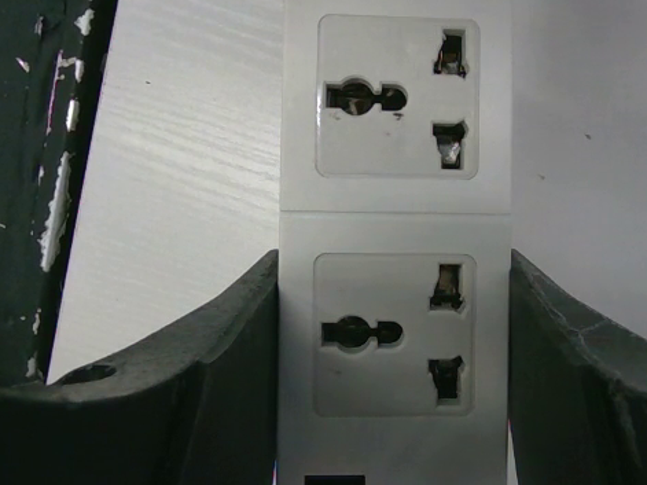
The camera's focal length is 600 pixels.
### Is the white power strip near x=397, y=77 within a radius of 4 inches around the gripper fingertips? Answer in JSON.
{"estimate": true}

